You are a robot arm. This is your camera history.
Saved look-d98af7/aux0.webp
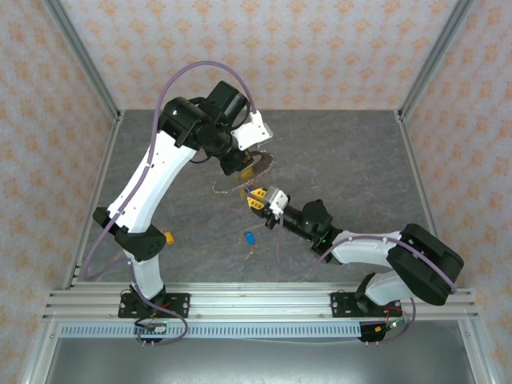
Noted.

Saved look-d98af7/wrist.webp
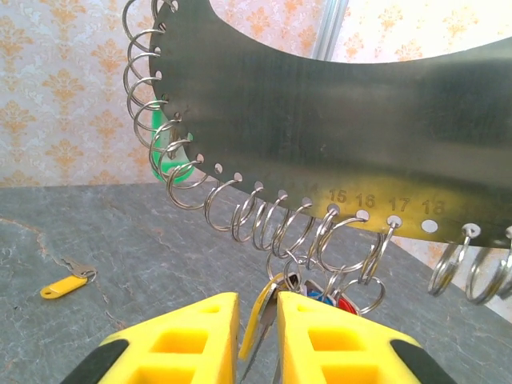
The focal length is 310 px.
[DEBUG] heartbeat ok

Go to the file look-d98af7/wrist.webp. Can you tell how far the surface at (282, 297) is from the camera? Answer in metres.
Maybe 0.085 meters.
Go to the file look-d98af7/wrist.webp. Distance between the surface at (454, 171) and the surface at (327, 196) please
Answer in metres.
Around 0.037 meters.
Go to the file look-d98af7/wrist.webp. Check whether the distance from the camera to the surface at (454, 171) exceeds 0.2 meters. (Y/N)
N
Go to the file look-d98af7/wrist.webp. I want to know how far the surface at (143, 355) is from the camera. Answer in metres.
About 0.059 meters from the camera.
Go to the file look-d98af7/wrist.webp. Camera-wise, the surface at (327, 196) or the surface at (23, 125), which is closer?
The surface at (327, 196), it seems.
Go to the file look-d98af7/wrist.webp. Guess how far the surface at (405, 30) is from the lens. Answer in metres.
It's 0.617 meters away.
